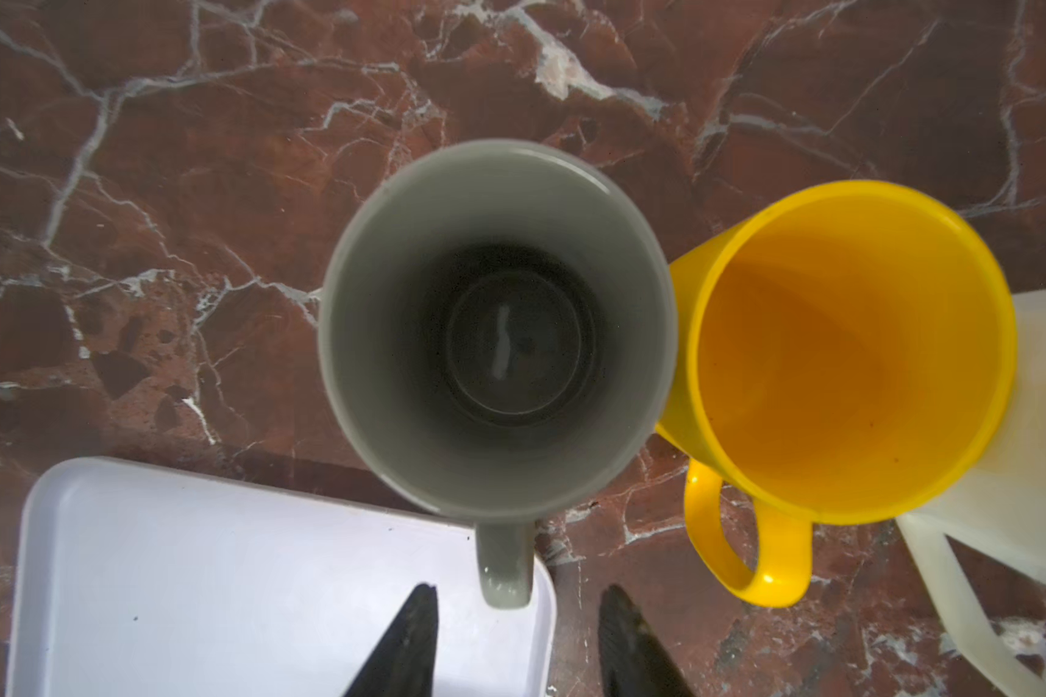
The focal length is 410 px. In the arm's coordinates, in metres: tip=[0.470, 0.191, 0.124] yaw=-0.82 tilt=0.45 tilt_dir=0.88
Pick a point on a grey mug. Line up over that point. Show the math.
Grey mug: at (499, 329)
Spot straight below the gripper: (511, 572)
Error right in the image: about -0.011 m
Error up in the image: about 0.066 m
Image right, in the arm's axes = (cos(yaw), sin(yaw)) = (cos(-0.82), sin(-0.82)) = (0.682, -0.731)
Image up, in the arm's axes = (-sin(yaw), cos(yaw)) = (0.731, 0.682)
Move = error right * image right + error up * image up = -0.011 * (0.682, -0.731) + 0.066 * (0.731, 0.682) = (0.041, 0.053) m
Goal = tip + move = (0.470, 0.191) + (0.041, 0.053) = (0.511, 0.244) m
Distance to move = sqrt(0.041^2 + 0.053^2) = 0.067 m
Lined up to begin with (within 0.02 m)? 0.067 >= 0.02, so no
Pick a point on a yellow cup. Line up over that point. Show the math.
Yellow cup: at (848, 354)
Spot straight below the gripper: (511, 572)
Error right in the image: about 0.122 m
Error up in the image: about 0.054 m
Image right, in the arm's axes = (cos(yaw), sin(yaw)) = (cos(-0.82), sin(-0.82)) = (0.682, -0.731)
Image up, in the arm's axes = (-sin(yaw), cos(yaw)) = (0.731, 0.682)
Move = error right * image right + error up * image up = 0.122 * (0.682, -0.731) + 0.054 * (0.731, 0.682) = (0.123, -0.052) m
Goal = tip + move = (0.470, 0.191) + (0.123, -0.052) = (0.593, 0.139) m
Distance to move = sqrt(0.123^2 + (-0.052)^2) = 0.134 m
Lined up to begin with (within 0.02 m)? 0.134 >= 0.02, so no
